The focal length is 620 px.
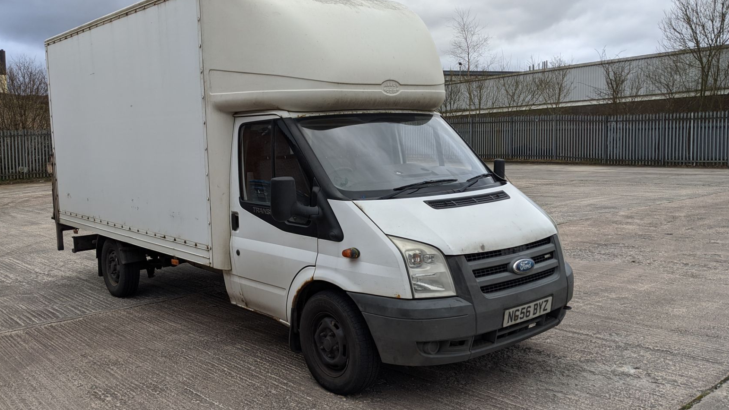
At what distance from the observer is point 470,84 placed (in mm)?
31543

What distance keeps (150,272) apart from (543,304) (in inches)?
196

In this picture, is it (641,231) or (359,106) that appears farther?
(641,231)

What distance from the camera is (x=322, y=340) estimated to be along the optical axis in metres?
4.42

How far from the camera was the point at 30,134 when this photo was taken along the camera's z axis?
24.9m

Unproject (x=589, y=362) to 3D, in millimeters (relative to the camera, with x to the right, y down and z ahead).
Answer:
(1727, 1210, 4845)

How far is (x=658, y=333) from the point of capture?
5457mm

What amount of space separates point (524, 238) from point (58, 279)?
672 centimetres

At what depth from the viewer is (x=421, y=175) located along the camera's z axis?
15.4 ft

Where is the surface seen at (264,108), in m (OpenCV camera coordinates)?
(-0.79, -0.77, 4.91)

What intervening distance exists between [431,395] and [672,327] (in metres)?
2.59

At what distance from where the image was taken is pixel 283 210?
13.8 ft

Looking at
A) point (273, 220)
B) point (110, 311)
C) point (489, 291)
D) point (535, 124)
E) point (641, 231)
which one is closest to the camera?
point (489, 291)

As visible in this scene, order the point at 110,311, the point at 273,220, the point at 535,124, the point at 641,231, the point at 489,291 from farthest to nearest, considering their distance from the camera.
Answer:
the point at 535,124, the point at 641,231, the point at 110,311, the point at 273,220, the point at 489,291

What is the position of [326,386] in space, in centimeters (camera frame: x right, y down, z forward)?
(-27, 127, 439)

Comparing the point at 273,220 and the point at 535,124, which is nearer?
the point at 273,220

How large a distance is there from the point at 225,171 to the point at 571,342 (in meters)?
3.26

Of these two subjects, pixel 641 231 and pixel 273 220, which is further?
pixel 641 231

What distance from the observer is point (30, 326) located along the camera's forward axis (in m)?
6.24

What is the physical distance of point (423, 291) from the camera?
393 centimetres

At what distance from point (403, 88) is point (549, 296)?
2006 millimetres

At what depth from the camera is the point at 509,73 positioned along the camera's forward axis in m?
34.9

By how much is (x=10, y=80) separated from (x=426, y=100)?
2736 cm
